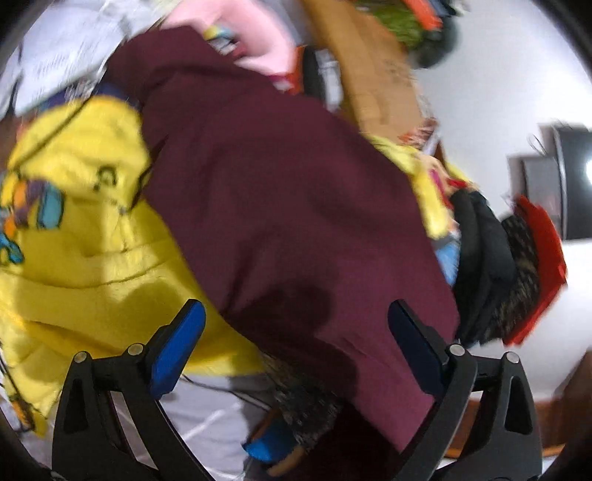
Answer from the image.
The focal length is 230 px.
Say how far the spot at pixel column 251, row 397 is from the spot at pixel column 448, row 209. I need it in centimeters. Approx. 33.3 cm.
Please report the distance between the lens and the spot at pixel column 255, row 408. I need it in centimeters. Approx. 13.0 cm.
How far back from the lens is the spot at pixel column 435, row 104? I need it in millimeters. Approx. 1121 mm.
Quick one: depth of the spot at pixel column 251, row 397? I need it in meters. Approx. 0.131 m.
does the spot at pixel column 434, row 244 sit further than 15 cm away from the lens Yes.
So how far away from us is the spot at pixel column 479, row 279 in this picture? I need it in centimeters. Approx. 29.1 cm.
